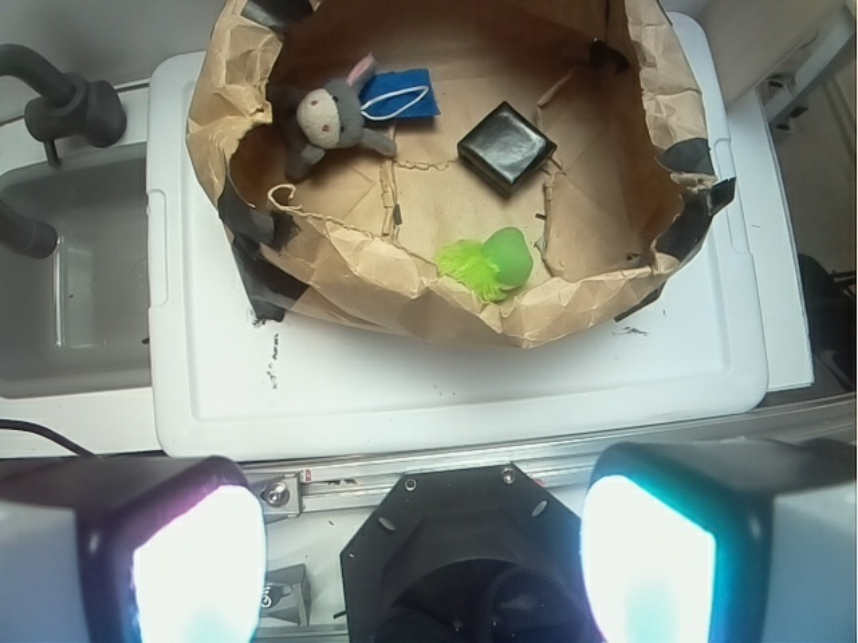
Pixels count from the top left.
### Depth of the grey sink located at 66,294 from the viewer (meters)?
Approximately 0.302 meters

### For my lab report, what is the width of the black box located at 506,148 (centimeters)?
Approximately 4.5 centimeters

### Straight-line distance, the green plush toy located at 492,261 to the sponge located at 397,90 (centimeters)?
Approximately 12.6 centimeters

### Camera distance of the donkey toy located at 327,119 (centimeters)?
Approximately 25.7 centimeters

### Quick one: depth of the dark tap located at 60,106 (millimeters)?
Approximately 277 millimeters

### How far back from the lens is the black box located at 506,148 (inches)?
Approximately 10.9 inches

